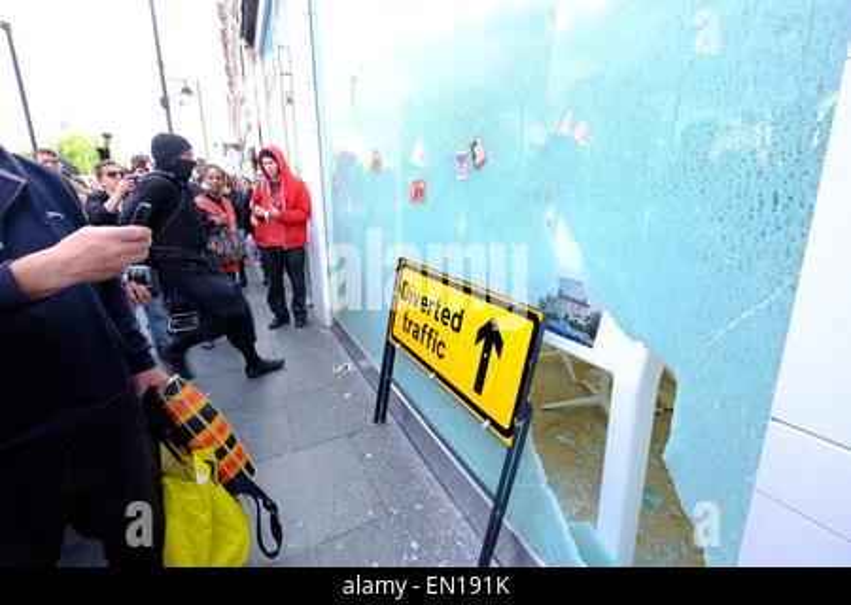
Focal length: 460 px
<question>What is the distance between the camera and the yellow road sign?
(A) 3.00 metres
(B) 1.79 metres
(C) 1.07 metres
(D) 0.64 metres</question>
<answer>(B) 1.79 metres</answer>
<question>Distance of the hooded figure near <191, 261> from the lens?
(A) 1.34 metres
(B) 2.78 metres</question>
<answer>(B) 2.78 metres</answer>
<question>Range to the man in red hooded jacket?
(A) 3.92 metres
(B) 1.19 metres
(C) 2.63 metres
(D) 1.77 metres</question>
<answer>(A) 3.92 metres</answer>
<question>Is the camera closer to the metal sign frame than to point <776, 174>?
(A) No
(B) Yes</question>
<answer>(A) No</answer>
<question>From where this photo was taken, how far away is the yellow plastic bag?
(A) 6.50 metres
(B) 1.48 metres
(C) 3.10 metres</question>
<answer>(B) 1.48 metres</answer>
